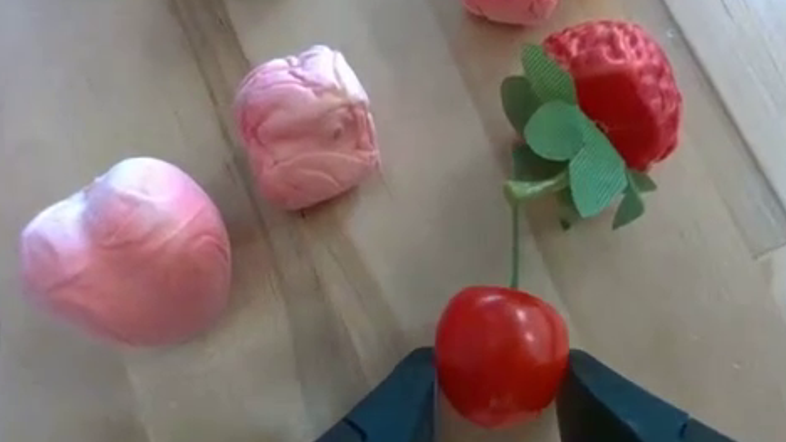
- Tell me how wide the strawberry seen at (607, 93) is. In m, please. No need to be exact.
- 0.02 meters
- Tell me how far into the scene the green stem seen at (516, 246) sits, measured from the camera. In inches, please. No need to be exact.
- 5 inches
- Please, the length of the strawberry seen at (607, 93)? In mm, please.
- 27 millimeters
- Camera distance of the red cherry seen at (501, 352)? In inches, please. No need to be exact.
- 4 inches
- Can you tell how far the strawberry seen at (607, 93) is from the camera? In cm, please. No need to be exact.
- 10 centimeters
